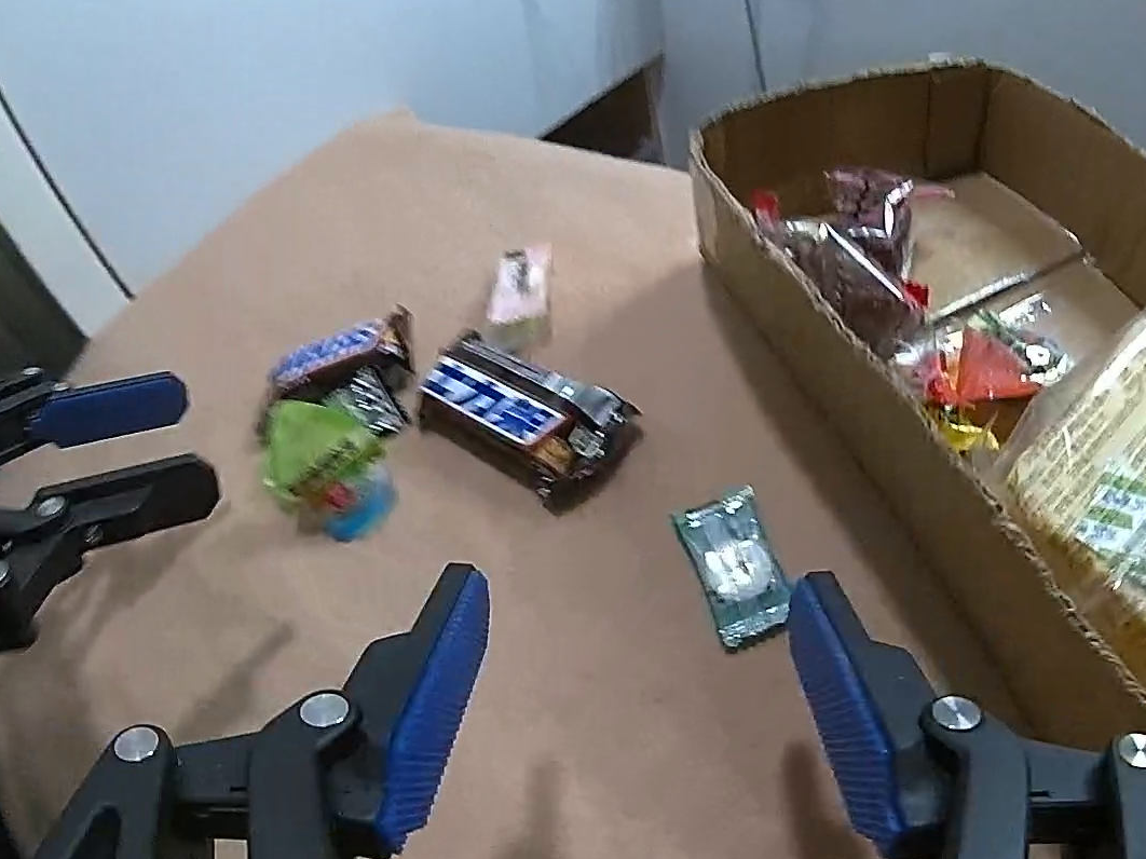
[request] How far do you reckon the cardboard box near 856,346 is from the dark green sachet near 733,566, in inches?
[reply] Approximately 2.9 in
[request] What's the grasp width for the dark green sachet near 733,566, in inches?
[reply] Approximately 0.9 in
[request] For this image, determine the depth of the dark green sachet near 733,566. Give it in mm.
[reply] Approximately 186 mm
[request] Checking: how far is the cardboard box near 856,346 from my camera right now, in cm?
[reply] Approximately 15.2 cm
